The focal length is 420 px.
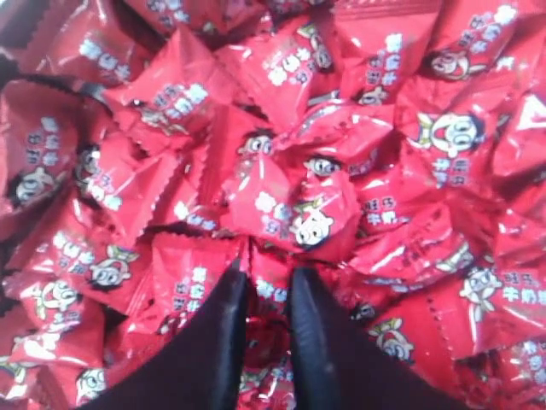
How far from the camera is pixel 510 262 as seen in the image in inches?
4.69

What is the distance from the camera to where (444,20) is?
11.6 centimetres

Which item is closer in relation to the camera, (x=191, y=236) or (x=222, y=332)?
(x=222, y=332)

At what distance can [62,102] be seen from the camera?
0.122m

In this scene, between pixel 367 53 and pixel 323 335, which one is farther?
pixel 367 53

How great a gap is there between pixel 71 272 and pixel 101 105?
0.169 ft

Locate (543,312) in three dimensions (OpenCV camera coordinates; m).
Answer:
(0.075, 0.035, 0.117)

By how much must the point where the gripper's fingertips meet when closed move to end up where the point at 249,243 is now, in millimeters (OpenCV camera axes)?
(-6, -15, 7)

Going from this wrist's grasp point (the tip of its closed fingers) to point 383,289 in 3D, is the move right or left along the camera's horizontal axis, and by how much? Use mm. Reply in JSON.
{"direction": "right", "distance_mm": 34}

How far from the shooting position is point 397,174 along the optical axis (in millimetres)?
119

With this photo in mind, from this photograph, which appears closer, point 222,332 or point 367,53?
point 222,332

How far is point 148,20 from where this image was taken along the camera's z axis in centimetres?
10.7

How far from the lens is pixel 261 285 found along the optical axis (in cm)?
11.8

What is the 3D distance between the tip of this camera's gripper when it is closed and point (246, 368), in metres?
0.023

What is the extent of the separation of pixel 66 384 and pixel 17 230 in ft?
0.162

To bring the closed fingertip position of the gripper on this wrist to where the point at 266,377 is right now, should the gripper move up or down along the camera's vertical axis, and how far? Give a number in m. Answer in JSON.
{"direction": "down", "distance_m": 0.026}

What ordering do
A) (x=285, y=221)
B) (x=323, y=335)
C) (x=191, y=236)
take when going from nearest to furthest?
1. (x=323, y=335)
2. (x=285, y=221)
3. (x=191, y=236)

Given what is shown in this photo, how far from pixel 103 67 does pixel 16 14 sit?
2.2 cm

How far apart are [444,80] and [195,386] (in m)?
0.104

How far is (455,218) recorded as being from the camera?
0.382 ft

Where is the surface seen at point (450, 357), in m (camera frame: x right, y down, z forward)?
(0.048, 0.046, 0.114)

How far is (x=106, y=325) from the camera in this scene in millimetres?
136

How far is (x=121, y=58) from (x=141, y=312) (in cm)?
7.8

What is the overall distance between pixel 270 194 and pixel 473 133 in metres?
0.053

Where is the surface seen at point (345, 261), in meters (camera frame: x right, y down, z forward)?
(0.022, 0.022, 0.122)

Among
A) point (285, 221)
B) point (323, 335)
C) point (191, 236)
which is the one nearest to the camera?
point (323, 335)

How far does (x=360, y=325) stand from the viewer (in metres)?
0.127
